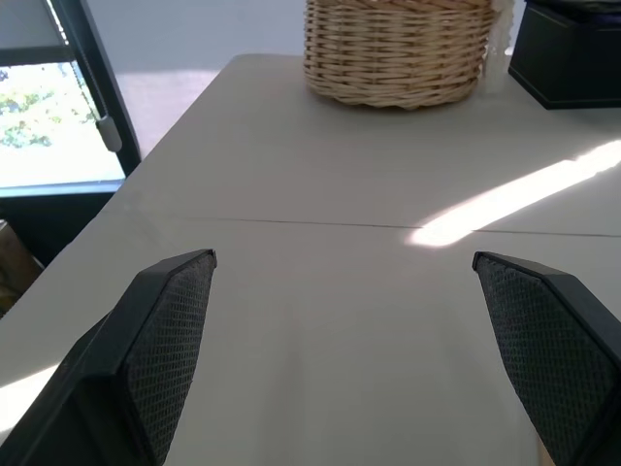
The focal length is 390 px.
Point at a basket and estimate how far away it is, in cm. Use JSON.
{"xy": [408, 53], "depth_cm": 35.2}
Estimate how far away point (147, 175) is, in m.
0.34
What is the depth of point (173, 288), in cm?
7.4
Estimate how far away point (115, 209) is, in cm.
29.9
